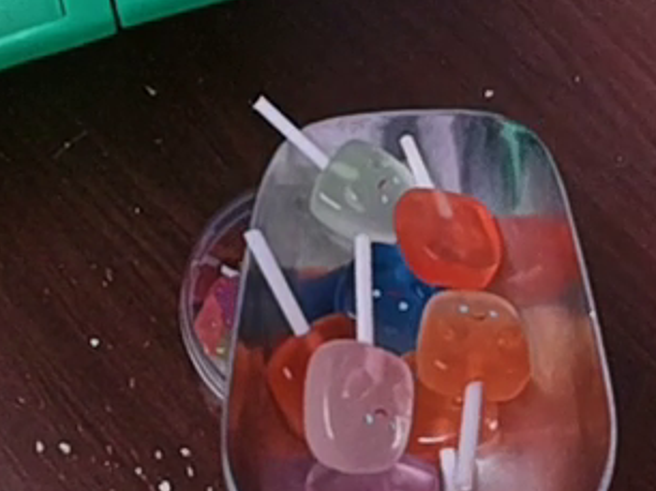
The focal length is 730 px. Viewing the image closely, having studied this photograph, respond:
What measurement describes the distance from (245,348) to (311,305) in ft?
0.04

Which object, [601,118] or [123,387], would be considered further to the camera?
[601,118]

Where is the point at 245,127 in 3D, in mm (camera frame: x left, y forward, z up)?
(37, 317, 52)

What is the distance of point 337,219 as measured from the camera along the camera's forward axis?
130mm

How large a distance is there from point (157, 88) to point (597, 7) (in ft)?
0.81

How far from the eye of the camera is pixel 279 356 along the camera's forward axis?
112 millimetres

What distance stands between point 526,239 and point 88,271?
0.20 m

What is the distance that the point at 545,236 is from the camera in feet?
0.41

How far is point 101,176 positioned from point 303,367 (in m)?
0.21

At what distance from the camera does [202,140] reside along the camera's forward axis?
0.31 m

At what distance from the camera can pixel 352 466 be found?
0.335 feet

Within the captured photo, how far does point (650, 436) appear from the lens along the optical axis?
27.9cm

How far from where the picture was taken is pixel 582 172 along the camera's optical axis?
331 mm

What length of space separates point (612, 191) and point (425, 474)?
0.866 ft

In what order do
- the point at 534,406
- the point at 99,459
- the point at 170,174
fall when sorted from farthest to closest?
the point at 170,174, the point at 99,459, the point at 534,406

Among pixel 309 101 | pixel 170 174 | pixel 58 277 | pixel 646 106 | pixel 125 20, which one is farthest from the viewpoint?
pixel 646 106

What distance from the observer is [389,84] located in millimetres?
336

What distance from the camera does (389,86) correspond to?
336 mm

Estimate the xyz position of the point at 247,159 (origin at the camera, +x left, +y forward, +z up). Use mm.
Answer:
(35, 310, 37)

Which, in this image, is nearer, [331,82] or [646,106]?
[331,82]

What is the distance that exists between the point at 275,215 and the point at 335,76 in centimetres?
21.8

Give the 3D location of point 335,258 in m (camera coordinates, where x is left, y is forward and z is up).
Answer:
(-0.001, 0.125, -0.002)

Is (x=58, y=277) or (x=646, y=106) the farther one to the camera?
(x=646, y=106)
